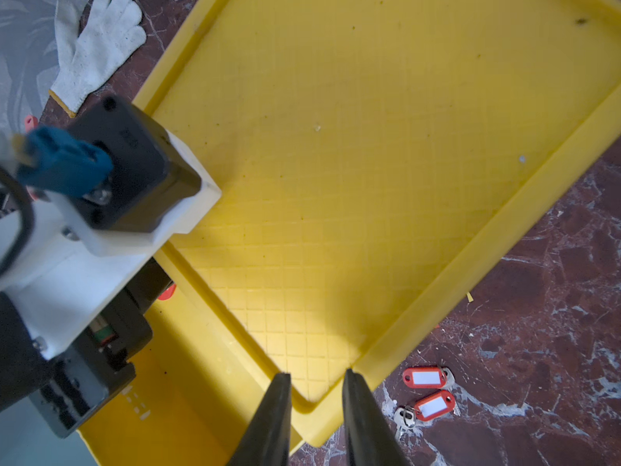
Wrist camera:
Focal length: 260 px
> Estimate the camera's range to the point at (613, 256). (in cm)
27.0 cm
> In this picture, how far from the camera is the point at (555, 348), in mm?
281 mm
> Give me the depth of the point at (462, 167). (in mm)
107 mm
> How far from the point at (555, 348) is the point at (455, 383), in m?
0.112 m
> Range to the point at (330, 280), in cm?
12.0 cm
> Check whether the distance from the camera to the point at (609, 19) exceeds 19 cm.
no
